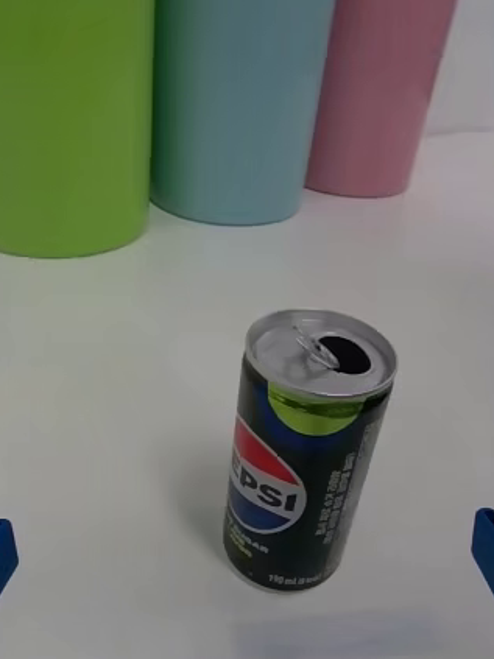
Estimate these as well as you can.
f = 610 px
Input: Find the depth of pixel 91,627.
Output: 22.0 centimeters
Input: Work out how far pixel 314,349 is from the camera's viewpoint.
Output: 21.1 centimeters
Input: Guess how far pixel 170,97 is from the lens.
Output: 50.5 centimeters
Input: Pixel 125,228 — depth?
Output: 48.9 centimeters
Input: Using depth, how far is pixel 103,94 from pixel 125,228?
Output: 10.4 centimeters
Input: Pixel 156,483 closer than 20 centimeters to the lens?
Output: no
